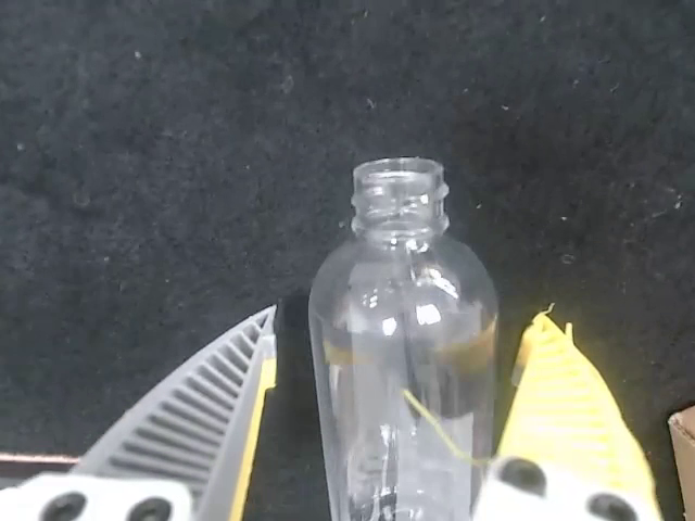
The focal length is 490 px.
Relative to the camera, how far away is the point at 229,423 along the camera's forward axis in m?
0.09

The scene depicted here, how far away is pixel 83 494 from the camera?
0.229 feet

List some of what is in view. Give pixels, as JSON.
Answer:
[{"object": "clear open-necked bottle", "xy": [404, 358]}]

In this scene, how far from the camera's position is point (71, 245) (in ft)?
0.41

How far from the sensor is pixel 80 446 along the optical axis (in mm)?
145

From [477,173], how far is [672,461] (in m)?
0.13

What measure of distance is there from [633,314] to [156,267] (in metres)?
0.14

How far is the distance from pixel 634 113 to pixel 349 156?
72 millimetres

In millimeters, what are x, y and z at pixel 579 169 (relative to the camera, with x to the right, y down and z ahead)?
(63, -22, 127)

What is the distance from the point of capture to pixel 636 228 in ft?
0.44

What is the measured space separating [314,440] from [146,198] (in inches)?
3.42

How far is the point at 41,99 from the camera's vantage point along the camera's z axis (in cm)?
11.3

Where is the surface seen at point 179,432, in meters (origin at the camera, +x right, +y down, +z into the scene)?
(-0.027, 0.032, 0.088)

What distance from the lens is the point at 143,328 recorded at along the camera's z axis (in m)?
0.13

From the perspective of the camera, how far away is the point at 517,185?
0.13m

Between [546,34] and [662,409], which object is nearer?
[546,34]
